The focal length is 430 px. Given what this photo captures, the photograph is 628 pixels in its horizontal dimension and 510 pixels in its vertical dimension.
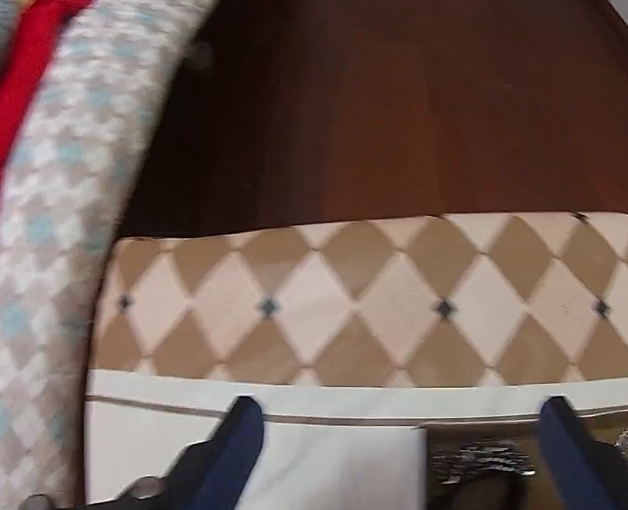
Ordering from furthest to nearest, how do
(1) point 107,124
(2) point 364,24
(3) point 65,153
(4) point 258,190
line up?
1. (2) point 364,24
2. (4) point 258,190
3. (1) point 107,124
4. (3) point 65,153

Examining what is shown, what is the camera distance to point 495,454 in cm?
22.0

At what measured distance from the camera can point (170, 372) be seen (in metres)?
0.283

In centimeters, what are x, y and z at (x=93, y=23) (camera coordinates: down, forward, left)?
(-33.2, 49.0, 33.6)

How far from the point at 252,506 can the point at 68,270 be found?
26.8 cm

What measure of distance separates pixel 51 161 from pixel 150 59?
0.662 ft

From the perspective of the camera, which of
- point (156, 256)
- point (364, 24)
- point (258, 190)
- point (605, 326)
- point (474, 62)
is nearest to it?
point (605, 326)

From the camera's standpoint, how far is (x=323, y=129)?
3.187ft

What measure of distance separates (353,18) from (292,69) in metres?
0.311

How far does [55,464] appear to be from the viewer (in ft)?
0.958

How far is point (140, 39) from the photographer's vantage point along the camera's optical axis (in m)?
0.502

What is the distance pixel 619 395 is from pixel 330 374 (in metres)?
0.204

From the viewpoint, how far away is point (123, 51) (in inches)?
18.96

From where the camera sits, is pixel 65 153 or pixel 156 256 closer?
pixel 156 256

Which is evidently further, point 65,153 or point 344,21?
point 344,21

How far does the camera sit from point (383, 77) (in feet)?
3.406

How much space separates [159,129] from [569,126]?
3.495 ft

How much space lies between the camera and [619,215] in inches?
11.40

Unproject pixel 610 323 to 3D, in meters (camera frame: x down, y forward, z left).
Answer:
(0.048, 0.251, -0.213)

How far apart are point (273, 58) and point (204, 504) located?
1222 millimetres

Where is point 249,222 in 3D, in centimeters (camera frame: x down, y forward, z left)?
(-6.8, 87.9, 13.4)

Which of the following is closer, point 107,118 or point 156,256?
point 156,256

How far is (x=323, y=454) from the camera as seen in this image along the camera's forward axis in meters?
0.245
